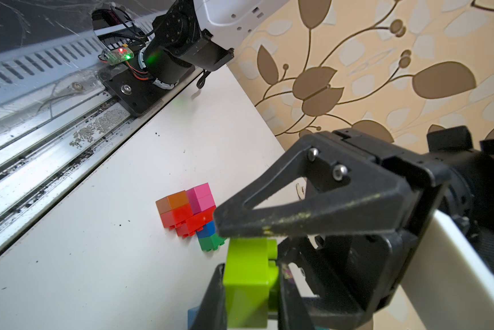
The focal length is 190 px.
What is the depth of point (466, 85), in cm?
50.2
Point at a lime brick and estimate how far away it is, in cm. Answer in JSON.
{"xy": [247, 284], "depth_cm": 7.7}
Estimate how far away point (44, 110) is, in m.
0.22
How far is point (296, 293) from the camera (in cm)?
7.5
